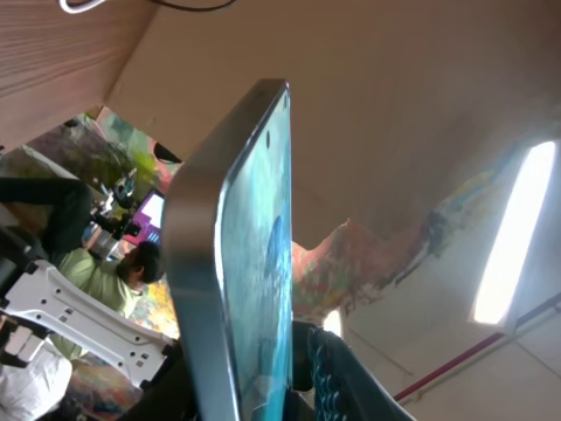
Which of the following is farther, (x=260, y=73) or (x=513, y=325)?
(x=513, y=325)

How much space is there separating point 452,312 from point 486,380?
1.563 ft

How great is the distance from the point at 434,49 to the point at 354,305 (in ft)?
9.354

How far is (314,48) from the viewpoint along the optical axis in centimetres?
79.4

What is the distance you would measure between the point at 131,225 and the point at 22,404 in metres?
0.963

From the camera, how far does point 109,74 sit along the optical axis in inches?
31.27

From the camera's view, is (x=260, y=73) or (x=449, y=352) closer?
(x=260, y=73)

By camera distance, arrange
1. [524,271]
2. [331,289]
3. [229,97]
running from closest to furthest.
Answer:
[229,97] < [524,271] < [331,289]

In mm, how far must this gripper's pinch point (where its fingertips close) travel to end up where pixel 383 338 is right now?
3364

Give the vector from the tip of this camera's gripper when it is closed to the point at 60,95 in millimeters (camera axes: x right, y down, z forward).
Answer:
(-376, -232, 546)

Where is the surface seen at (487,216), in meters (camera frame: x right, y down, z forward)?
(1.495, 0.046, 2.734)

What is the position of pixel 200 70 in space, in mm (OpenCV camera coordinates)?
(-179, -311, 841)

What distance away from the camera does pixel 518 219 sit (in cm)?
224.1

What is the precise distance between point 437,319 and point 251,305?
123.07 inches

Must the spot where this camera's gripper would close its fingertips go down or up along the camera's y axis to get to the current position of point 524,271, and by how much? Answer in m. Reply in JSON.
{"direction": "down", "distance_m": 0.355}

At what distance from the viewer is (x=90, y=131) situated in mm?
2521

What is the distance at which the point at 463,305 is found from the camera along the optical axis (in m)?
2.725

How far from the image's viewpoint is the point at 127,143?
2529 millimetres

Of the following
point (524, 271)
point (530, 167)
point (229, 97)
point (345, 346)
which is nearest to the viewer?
point (345, 346)

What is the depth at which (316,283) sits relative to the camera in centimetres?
329.8

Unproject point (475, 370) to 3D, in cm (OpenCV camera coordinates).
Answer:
(132.0, 108.3, 256.1)

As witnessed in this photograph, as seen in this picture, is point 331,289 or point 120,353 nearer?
point 120,353

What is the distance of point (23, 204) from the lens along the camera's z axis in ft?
5.916

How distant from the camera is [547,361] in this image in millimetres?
2307

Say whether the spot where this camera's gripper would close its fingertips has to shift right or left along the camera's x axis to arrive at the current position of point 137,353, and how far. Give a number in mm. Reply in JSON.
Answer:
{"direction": "left", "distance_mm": 173}

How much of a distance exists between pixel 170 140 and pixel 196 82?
0.164m

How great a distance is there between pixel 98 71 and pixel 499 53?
798 millimetres
